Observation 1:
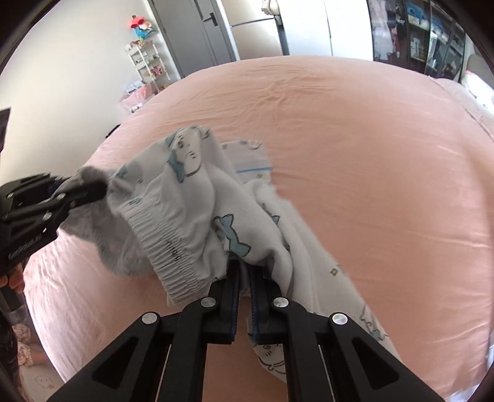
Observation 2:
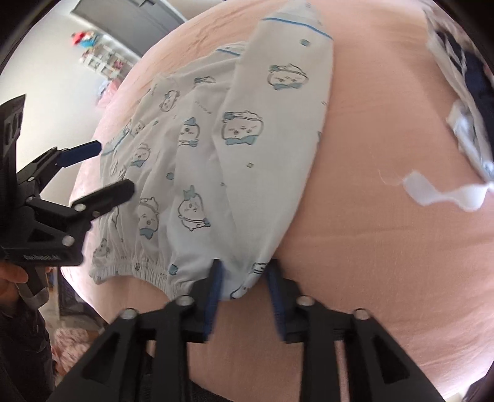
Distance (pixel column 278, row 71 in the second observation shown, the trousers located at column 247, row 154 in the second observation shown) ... 0.094 m.
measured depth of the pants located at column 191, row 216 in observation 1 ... 0.104 m.
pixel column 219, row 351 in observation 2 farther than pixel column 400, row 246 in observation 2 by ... 0.042 m.
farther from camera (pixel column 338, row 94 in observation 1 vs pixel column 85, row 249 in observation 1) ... Pixel column 338, row 94 in observation 1.
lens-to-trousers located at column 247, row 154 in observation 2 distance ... 0.139 m.
